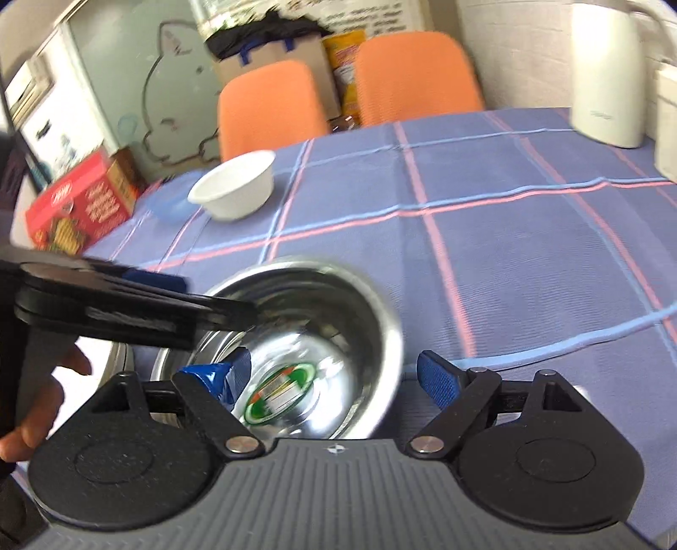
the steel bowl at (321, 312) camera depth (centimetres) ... 17.0
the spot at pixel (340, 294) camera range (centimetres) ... 16.3
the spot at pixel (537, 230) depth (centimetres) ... 22.6
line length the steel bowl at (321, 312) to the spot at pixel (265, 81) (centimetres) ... 91.9
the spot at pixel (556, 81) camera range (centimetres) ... 50.9
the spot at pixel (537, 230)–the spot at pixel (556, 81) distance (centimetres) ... 62.1
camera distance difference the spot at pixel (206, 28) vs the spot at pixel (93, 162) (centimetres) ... 55.5
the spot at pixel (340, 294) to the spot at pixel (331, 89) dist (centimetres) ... 114.7
